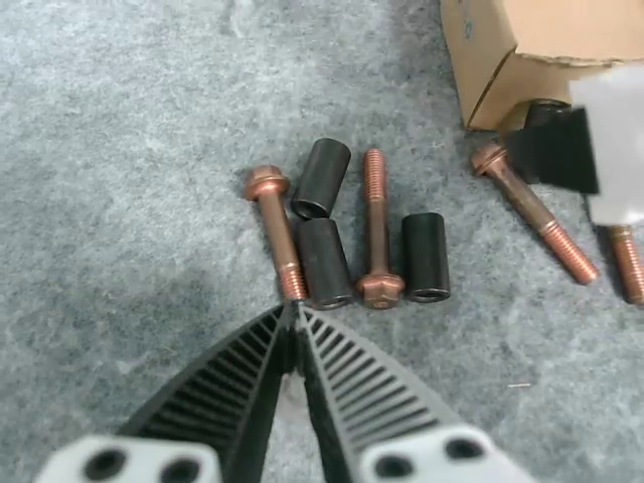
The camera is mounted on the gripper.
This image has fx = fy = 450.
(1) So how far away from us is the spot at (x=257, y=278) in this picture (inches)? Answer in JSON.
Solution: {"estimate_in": 7.4}
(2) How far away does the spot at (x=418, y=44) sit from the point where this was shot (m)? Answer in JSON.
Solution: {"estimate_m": 0.243}
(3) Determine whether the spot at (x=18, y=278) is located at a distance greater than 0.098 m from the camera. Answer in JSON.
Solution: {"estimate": true}
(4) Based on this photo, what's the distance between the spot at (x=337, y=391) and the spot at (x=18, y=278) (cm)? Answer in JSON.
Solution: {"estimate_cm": 15.8}
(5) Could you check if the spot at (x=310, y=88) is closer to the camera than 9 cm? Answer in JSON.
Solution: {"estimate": false}
